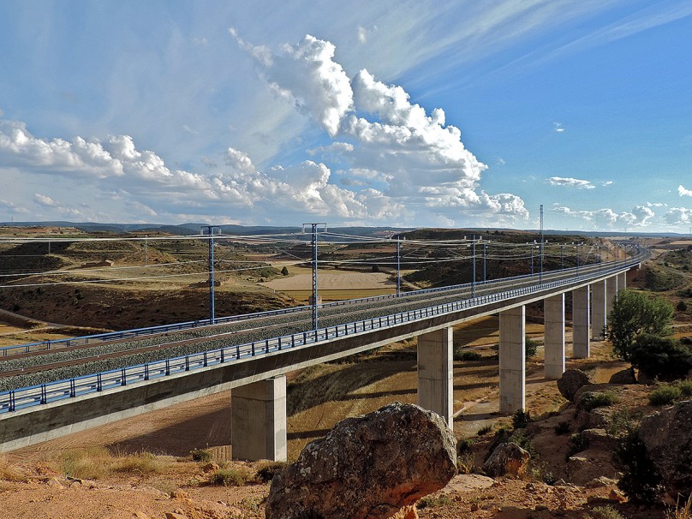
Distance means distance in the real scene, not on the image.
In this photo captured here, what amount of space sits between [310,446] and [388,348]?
53.5 meters

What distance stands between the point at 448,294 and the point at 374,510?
40850mm

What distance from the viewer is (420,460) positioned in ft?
30.3

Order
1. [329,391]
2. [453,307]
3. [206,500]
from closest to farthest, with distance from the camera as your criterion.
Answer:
[206,500] → [453,307] → [329,391]

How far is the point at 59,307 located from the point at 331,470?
8491 centimetres

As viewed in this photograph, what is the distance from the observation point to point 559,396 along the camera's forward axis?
43.1 m

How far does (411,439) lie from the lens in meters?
9.46

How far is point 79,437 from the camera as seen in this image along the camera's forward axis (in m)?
35.6

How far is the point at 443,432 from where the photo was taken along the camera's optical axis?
9486 millimetres

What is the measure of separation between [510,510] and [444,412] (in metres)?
23.3

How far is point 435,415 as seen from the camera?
9.90 meters

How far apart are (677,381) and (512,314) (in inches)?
573

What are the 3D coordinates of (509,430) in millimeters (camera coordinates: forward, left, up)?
(30528, -10890, -11470)

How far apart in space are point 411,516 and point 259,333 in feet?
57.0

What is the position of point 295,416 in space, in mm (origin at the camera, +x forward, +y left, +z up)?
(40336, 4502, -13962)

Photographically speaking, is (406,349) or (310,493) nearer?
(310,493)

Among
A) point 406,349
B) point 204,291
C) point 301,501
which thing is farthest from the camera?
point 204,291

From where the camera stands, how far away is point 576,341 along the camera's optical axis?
61.5m

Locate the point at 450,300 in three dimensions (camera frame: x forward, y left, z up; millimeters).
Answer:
(41205, -9256, -3718)

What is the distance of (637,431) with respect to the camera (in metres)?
13.2

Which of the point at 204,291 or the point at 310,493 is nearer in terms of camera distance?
the point at 310,493

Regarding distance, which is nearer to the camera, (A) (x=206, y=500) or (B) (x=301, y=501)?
(B) (x=301, y=501)

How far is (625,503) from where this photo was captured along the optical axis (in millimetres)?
12179
